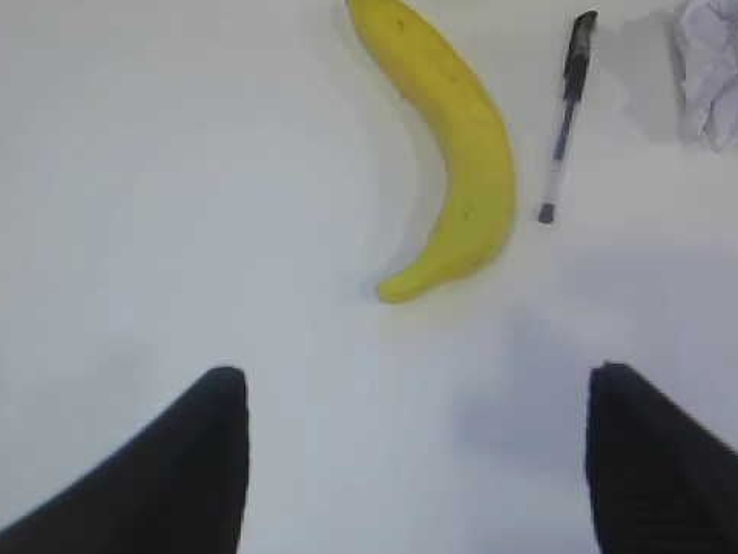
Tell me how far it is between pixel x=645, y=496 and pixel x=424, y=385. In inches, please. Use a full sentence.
Pixel x=645, y=496 and pixel x=424, y=385 are 11.0 inches apart.
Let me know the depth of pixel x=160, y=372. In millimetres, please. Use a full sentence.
The distance from the camera to pixel x=160, y=372 is 374 millimetres.
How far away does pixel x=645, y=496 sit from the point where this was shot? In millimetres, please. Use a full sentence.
Measured from the camera, pixel x=645, y=496 is 95 millimetres away.
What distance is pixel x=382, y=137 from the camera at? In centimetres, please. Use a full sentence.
The z-distance from the camera to pixel x=382, y=137 is 42.6 centimetres.
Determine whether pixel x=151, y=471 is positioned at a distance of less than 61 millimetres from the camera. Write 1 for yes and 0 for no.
0
